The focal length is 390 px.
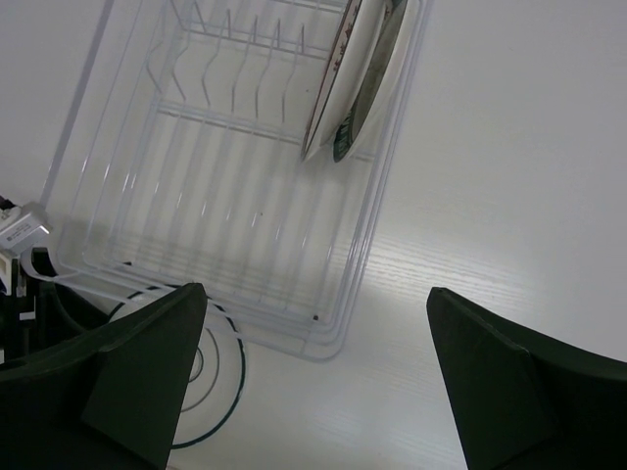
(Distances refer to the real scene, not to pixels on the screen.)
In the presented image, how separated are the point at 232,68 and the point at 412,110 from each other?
223 mm

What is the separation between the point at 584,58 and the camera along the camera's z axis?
17.01 inches

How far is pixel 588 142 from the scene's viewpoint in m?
0.424

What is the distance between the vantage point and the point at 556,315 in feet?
1.347

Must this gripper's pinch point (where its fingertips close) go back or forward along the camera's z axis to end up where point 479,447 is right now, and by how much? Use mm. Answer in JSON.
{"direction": "back", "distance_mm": 46}

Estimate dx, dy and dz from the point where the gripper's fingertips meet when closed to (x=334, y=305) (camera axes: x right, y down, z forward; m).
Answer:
(0.018, 0.052, 0.282)

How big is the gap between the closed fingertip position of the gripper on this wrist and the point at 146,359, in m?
0.066

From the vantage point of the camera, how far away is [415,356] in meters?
0.419

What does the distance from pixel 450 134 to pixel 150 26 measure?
0.394 meters

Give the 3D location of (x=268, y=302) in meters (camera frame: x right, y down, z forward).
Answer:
(-0.059, 0.071, 0.438)

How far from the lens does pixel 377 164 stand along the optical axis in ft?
1.446

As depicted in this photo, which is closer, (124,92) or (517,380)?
(517,380)

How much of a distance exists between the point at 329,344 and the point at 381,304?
0.238 feet

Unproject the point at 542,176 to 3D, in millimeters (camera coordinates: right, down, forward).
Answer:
(246, -70, 425)

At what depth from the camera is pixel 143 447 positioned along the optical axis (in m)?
0.098

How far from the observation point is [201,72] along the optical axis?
0.470m

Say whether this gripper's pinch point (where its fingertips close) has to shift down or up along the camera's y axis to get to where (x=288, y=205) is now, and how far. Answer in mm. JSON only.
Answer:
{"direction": "up", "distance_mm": 62}

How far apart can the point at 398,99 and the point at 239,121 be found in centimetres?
18.9

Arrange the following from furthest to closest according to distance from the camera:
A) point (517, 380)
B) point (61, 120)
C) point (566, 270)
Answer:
point (61, 120) > point (566, 270) > point (517, 380)

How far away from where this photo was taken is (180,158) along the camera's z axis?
1.516ft

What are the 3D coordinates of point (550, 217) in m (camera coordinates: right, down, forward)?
(0.252, -0.024, 0.420)

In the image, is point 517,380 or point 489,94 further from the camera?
point 489,94

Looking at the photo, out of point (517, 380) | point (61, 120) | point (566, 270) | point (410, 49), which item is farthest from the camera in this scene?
point (61, 120)

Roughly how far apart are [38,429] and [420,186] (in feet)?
1.362

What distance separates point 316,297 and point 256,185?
0.147m

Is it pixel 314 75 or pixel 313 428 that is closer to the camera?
pixel 313 428

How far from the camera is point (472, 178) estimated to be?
0.431 m
